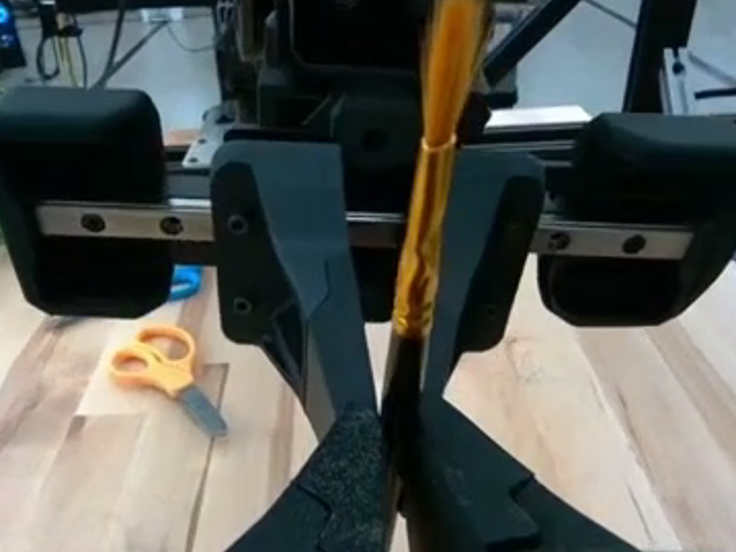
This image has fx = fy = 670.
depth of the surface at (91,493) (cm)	32.5
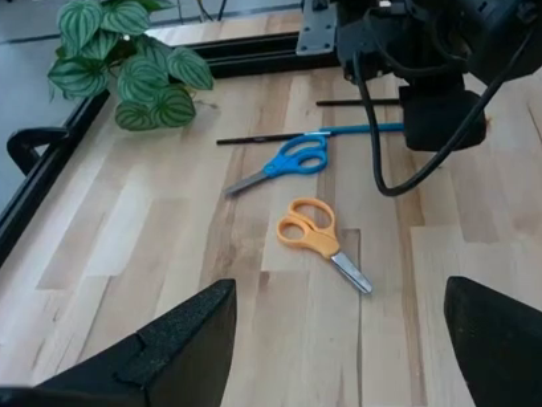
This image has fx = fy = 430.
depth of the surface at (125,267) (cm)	41.3
